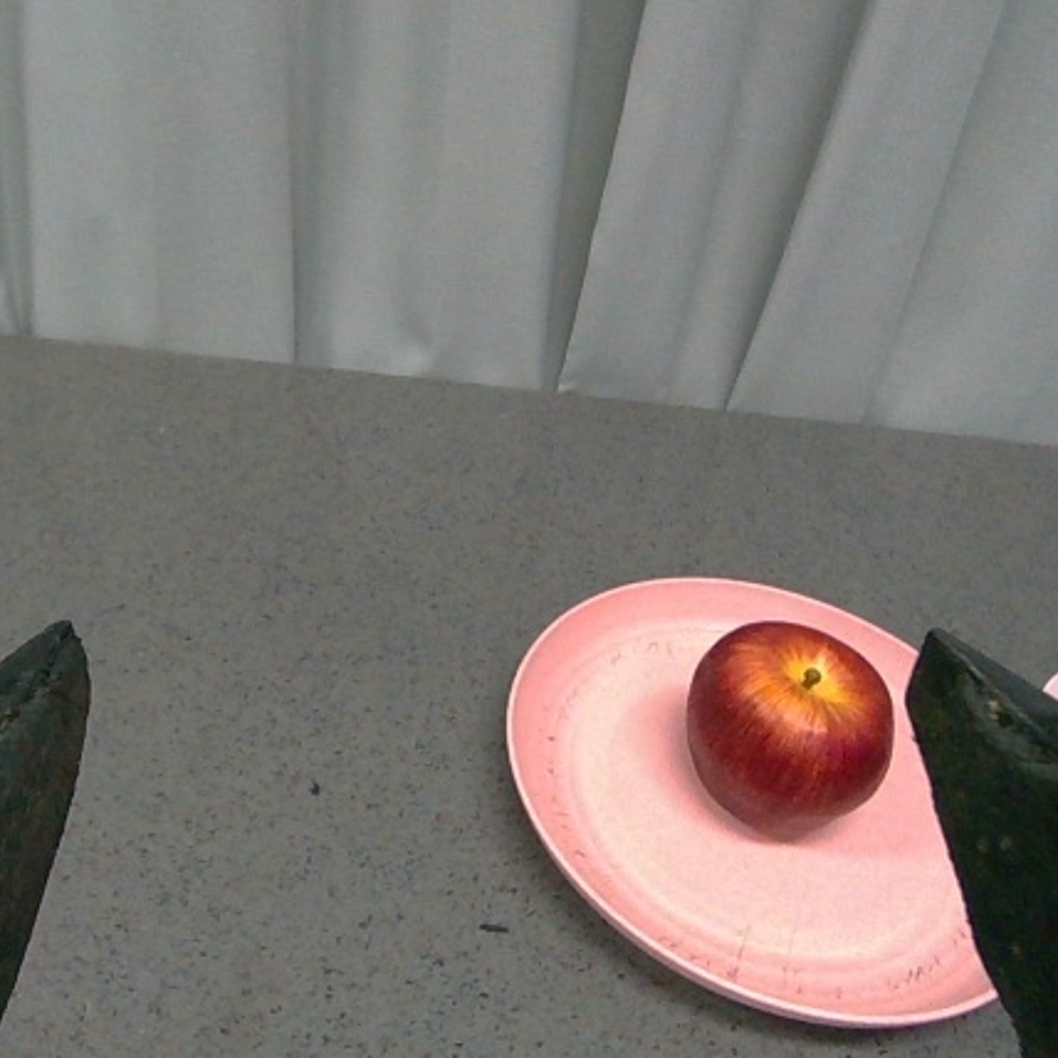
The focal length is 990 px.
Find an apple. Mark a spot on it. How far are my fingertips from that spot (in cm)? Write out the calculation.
Where the fingertips would meet: pixel (499, 658), depth ≈ 10.2 cm
Apple: pixel (787, 710), depth ≈ 38.2 cm
Forward = object depth - fingertip depth = 38.2 - 10.2 = 28.0 cm
Right of the fingertips ≈ 14.1 cm
Down from the fingertips ≈ 7.2 cm
Total distance = √(forward² + right² + down²) = √(28.0² + 14.1² + 7.2²) = 32.2 cm
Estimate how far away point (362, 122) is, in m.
0.662
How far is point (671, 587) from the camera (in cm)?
51.0
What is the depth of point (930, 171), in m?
0.612
